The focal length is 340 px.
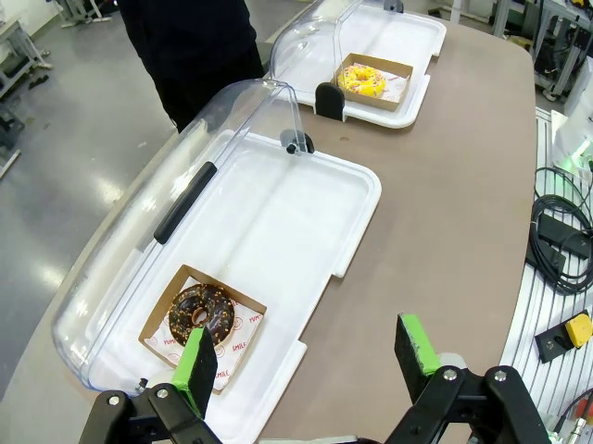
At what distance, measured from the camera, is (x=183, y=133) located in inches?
15.13

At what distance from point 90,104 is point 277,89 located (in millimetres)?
2704

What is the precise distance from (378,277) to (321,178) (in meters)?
0.183

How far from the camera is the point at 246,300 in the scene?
1.411ft

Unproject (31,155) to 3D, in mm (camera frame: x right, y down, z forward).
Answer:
(-2199, -591, 2139)

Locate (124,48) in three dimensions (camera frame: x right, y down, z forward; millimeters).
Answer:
(-1710, -1785, 2720)

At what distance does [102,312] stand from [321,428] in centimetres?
29.0

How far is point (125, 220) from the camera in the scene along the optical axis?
331 mm

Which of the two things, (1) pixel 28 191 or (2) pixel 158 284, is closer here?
(2) pixel 158 284

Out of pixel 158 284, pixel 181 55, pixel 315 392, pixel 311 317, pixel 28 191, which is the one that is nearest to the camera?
pixel 315 392

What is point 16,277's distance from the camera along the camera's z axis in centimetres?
159.3

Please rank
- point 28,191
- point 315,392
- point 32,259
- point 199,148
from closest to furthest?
1. point 199,148
2. point 315,392
3. point 32,259
4. point 28,191

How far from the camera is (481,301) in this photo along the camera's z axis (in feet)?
1.365

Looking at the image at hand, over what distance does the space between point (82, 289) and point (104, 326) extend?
0.056 m

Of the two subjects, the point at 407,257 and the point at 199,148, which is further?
the point at 407,257

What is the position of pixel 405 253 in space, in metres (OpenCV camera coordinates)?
(0.158, 0.039, 0.464)

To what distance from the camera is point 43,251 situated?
1.657 m

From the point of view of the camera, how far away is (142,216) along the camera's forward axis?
32.2cm

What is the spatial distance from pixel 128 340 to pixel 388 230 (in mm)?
418

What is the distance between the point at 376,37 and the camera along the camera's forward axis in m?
0.718

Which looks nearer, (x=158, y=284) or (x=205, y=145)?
(x=205, y=145)

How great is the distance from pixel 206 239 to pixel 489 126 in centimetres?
56.4

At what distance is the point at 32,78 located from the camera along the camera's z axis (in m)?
2.946
